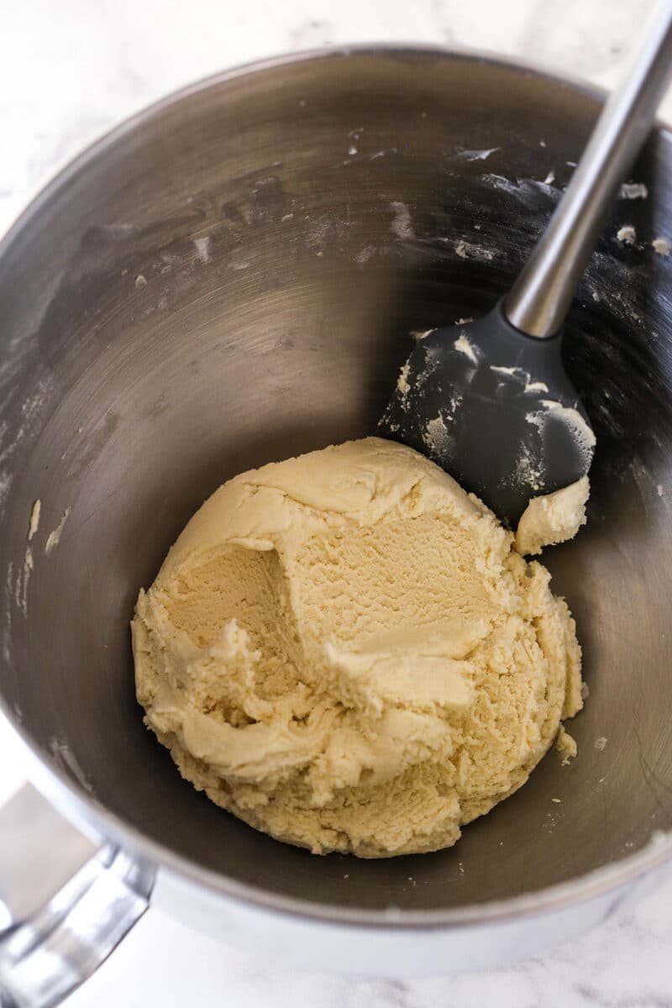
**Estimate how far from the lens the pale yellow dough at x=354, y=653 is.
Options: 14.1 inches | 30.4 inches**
14.1 inches

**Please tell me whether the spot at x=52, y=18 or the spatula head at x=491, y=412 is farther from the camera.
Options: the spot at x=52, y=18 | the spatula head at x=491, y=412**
the spot at x=52, y=18

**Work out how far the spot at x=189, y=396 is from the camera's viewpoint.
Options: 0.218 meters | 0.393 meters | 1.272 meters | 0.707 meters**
0.393 meters

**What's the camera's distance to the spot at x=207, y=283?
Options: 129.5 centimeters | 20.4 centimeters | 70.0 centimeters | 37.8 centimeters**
37.8 centimeters

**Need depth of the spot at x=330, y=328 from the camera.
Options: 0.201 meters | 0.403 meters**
0.403 meters

